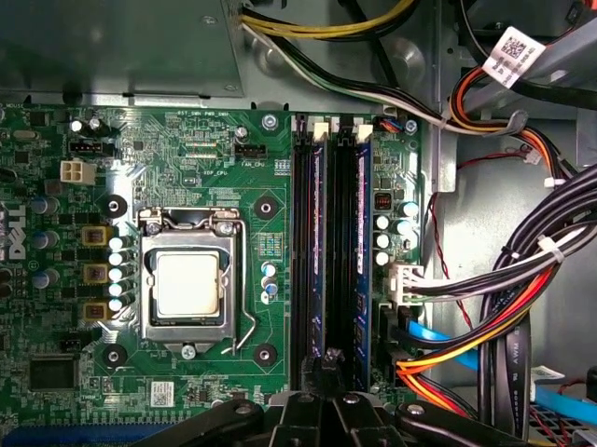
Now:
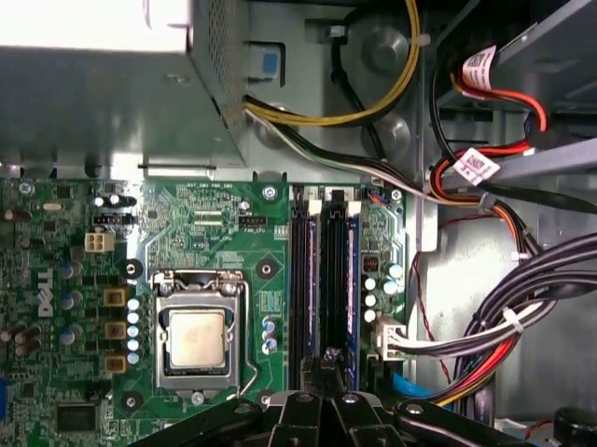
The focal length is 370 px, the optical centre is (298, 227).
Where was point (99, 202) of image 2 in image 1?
[76, 126]
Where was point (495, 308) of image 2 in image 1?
[529, 238]
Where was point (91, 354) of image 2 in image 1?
[69, 302]
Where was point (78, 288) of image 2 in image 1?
[54, 227]
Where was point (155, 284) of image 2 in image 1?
[140, 222]
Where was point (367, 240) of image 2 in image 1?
[379, 177]
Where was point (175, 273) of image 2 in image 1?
[164, 210]
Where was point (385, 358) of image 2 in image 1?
[400, 303]
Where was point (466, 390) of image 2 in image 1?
[495, 331]
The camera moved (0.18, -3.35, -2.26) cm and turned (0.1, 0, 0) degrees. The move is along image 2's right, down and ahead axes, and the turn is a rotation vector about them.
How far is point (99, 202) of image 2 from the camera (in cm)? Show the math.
Same point in image 1: (76, 126)
Lens distortion: small
With the camera's turn undone = (76, 126) rotated by (-0.1, 0, 0) degrees = (76, 127)
Disparity in y = 127 − 202 = -75 px
Pixels from centre = 127 − 227 = -100 px
Depth = (focal length × move down − pixels from centre × move ahead) ÷ disparity = (370 × (-3.35) − (-100) × (-2.26)) ÷ (-75) = (-1239.5 − 226) ÷ (-75) = -1465.5 ÷ (-75) = 19.5 cm
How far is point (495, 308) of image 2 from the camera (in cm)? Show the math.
Same point in image 1: (529, 238)
Lens distortion: small
With the camera's turn undone = (529, 238) rotated by (-0.1, 0, 0) degrees = (529, 239)
Disparity in y = 239 − 308 = -69 px
Pixels from centre = 239 − 227 = 12 px
Depth = (focal length × move down − pixels from centre × move ahead) ÷ disparity = (370 × (-3.35) − 12 × (-2.26)) ÷ (-69) = (-1239.5 − (-27.12)) ÷ (-69) = -1212.38 ÷ (-69) = 17.6 cm
